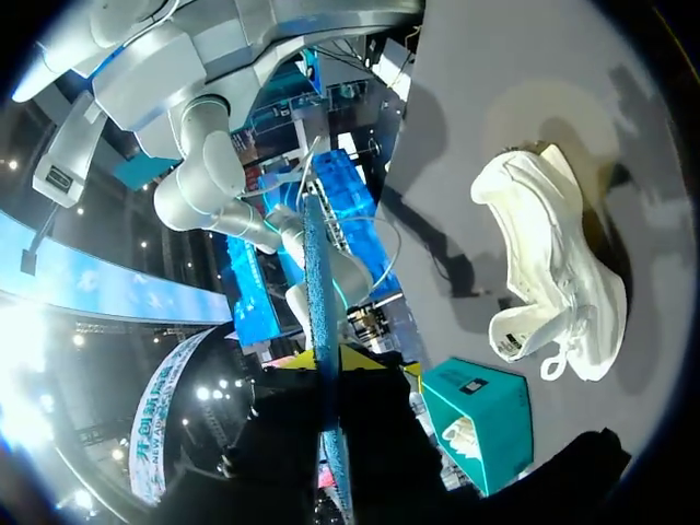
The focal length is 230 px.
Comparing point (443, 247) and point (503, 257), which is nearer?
point (503, 257)

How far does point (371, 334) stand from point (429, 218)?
5.343 metres

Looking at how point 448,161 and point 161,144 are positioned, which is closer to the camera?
point 448,161

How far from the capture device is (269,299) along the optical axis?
7.496 feet

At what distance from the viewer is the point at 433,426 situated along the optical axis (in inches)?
23.38

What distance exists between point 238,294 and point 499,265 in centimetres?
237.8

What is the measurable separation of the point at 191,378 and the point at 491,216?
547.4cm

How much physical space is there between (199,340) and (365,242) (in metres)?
4.224

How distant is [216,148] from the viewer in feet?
1.078

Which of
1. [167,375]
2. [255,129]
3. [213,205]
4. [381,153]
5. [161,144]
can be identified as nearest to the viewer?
[213,205]

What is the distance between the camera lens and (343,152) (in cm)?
256.1

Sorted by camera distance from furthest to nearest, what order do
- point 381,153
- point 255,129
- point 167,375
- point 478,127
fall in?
point 167,375
point 381,153
point 255,129
point 478,127

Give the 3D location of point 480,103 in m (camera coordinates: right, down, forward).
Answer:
(0.195, -0.222, 0.224)

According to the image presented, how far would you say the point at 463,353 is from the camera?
0.572m

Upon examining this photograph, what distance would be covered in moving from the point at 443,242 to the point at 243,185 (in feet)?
1.470

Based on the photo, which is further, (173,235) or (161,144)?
(173,235)

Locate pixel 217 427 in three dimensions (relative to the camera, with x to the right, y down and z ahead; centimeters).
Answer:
(-285.7, 378.7, 371.3)

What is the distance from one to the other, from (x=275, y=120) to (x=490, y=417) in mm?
2479

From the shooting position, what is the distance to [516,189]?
6.66 inches

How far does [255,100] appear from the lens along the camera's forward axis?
456mm

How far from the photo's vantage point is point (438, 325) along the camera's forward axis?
2.321 feet

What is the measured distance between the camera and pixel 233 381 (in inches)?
196.94

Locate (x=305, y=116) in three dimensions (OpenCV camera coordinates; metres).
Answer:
(-0.367, -1.473, 2.001)
